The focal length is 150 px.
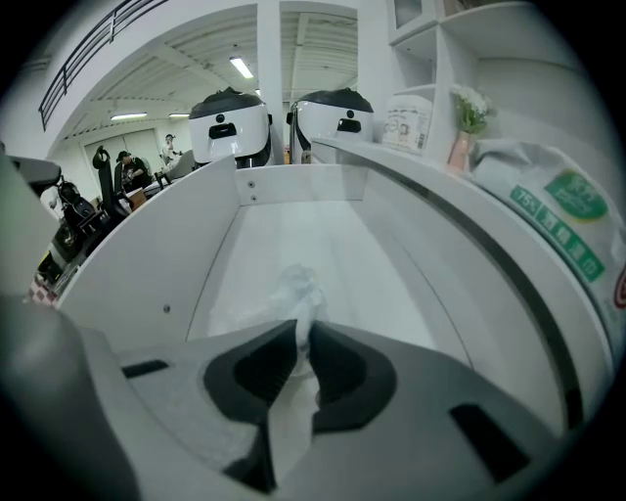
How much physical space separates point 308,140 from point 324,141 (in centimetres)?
66.2

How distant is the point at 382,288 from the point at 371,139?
1.163m

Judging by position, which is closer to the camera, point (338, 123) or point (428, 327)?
point (428, 327)

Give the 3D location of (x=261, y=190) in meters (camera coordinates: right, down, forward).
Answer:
(-0.096, -0.128, 0.294)

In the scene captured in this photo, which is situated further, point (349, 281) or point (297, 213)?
point (297, 213)

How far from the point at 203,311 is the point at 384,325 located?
7.65 inches

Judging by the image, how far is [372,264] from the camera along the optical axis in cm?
18.8

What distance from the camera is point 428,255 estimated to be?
15.8 cm

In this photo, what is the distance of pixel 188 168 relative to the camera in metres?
1.181

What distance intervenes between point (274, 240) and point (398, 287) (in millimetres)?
186

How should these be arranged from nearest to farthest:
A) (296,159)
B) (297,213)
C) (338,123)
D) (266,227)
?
1. (266,227)
2. (297,213)
3. (338,123)
4. (296,159)

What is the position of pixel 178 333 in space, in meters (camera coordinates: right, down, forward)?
(-0.126, 0.082, 0.106)

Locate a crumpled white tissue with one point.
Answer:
[295, 292]

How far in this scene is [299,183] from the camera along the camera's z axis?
292mm

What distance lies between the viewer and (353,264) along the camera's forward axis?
189 millimetres

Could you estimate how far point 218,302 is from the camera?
0.149 metres

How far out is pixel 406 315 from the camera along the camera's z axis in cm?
13.4

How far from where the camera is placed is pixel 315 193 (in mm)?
309

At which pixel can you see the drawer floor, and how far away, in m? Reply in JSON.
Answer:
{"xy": [293, 229], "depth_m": 0.246}
